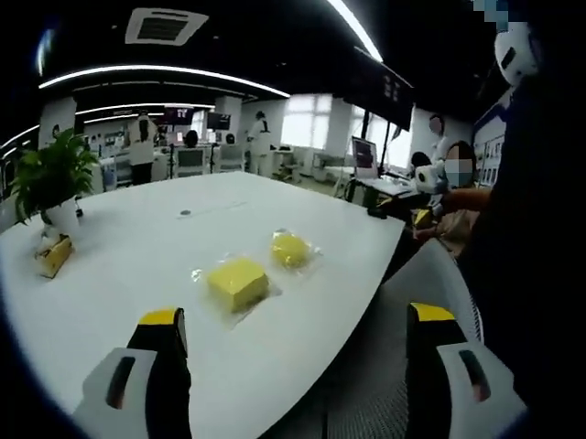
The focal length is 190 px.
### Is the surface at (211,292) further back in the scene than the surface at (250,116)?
no

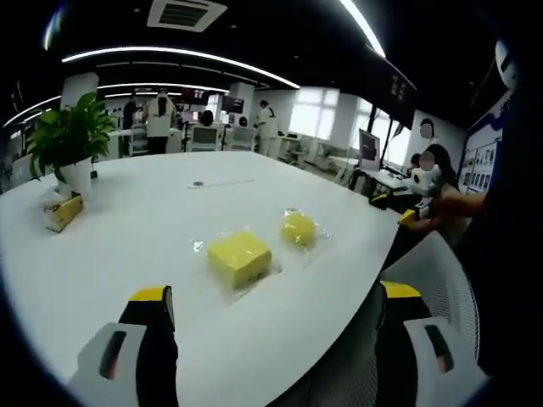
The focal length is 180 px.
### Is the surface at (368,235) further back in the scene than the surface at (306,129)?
no

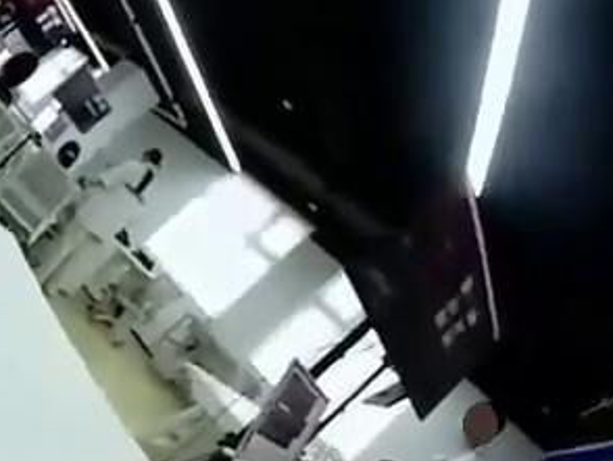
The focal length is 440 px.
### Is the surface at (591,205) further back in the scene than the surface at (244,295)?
no

